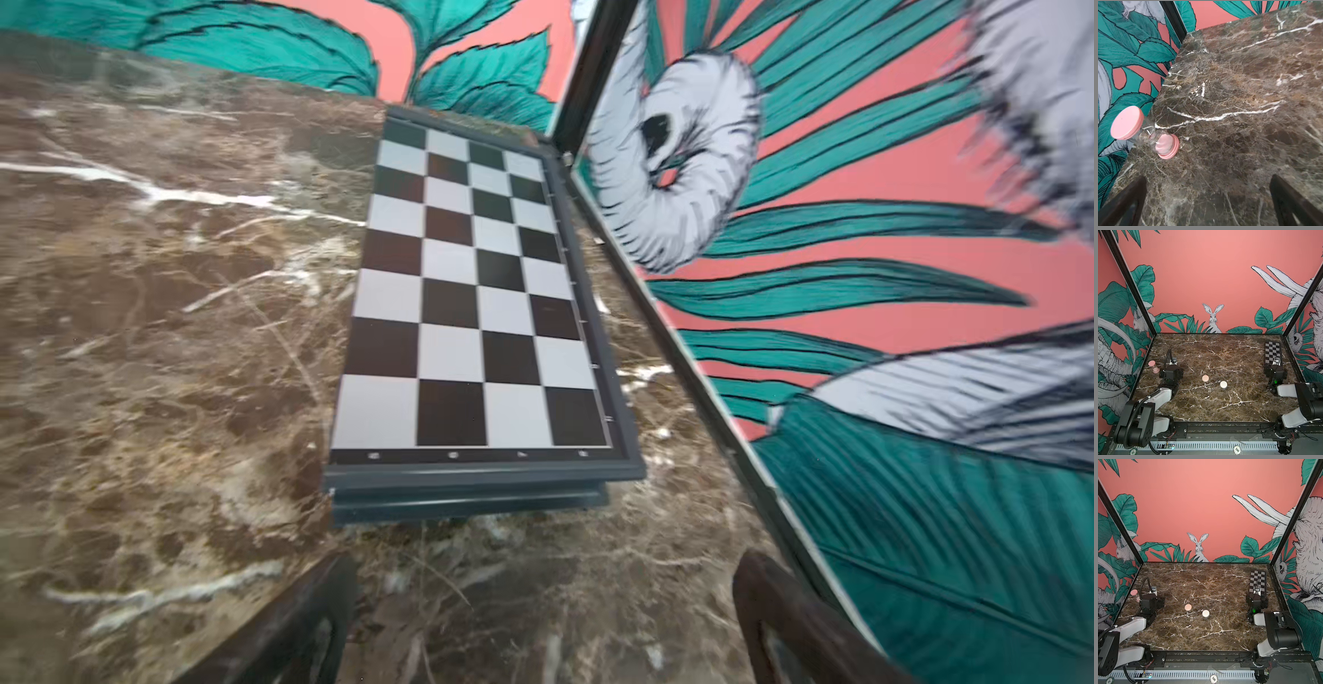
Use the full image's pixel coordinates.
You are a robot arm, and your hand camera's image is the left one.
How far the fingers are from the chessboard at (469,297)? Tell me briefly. The chessboard at (469,297) lies roughly 12.8 cm from the fingertips.
